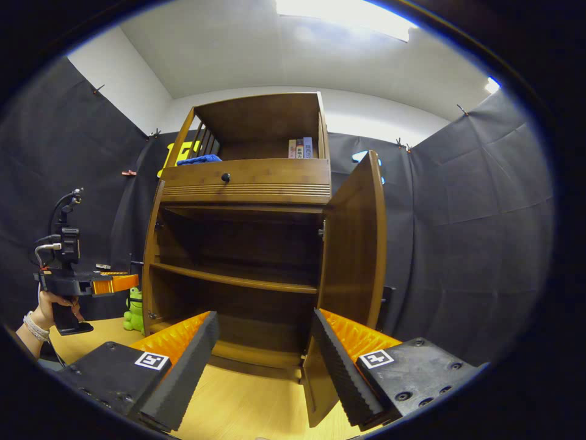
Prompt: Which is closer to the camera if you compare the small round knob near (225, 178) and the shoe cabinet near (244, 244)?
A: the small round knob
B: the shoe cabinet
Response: A

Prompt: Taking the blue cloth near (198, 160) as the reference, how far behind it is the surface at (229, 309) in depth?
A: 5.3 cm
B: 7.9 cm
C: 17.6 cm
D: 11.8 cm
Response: C

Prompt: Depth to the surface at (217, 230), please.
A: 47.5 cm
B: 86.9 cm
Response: B

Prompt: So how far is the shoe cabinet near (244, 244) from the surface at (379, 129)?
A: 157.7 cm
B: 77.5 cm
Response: A

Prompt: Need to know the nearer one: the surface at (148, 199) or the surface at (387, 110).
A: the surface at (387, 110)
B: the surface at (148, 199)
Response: B

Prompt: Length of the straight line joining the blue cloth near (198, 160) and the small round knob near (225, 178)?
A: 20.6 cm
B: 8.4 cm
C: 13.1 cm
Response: A

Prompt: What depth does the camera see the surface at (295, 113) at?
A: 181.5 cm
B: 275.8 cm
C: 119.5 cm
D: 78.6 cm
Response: D

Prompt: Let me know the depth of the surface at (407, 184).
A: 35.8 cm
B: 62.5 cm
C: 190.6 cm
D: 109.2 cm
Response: D

